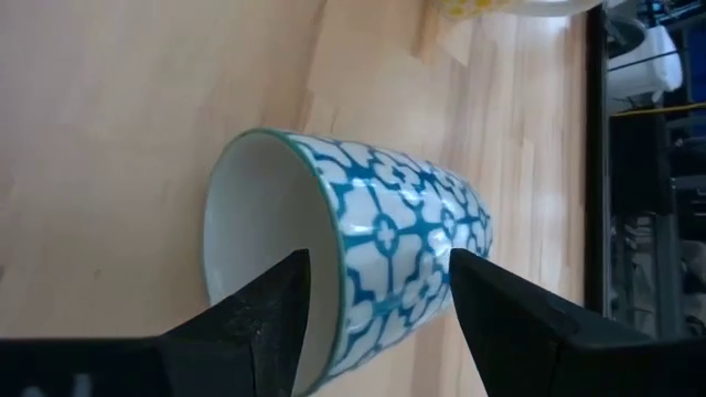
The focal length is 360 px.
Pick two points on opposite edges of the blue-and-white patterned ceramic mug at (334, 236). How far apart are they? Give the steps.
Actual size ≈ 8.6 cm
Endpoints: (241, 134), (415, 326)
Apparent size = sqrt((415 - 241)^2 + (326 - 134)^2) = 259 px
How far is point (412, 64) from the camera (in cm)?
24.5
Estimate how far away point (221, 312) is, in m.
0.066
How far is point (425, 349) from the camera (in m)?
0.230
